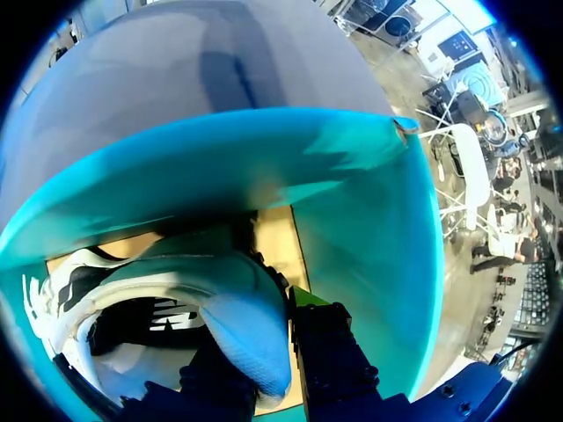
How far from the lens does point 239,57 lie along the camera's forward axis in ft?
0.586

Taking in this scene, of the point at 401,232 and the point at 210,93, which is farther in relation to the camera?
the point at 210,93

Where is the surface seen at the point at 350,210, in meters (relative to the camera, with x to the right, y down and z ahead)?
(0.037, -0.002, 0.092)

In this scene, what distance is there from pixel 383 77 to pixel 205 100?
220.9 cm

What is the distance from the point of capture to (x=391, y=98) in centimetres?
135.5

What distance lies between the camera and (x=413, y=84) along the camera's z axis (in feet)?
5.190

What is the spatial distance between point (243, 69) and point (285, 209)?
0.187 m

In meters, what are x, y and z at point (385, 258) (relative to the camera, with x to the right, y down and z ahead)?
(0.048, 0.020, 0.073)

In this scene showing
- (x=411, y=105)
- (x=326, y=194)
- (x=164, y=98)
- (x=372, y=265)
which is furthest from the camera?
(x=411, y=105)

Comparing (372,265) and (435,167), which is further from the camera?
(435,167)

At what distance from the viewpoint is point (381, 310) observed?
7.9 centimetres

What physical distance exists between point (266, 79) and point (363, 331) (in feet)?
0.884

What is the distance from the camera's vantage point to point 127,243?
0.433 ft

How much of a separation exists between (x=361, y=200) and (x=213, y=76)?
0.219m

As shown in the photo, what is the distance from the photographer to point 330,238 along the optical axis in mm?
120

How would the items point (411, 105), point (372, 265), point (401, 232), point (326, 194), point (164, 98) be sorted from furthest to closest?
1. point (411, 105)
2. point (164, 98)
3. point (326, 194)
4. point (372, 265)
5. point (401, 232)

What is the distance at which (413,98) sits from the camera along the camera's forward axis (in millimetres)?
1502

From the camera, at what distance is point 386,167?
61 millimetres

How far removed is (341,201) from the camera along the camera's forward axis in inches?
3.84

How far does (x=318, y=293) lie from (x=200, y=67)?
0.964ft

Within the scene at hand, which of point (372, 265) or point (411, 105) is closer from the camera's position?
point (372, 265)

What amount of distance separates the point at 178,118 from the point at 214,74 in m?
0.076

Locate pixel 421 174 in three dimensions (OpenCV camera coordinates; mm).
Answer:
(47, -13, 47)
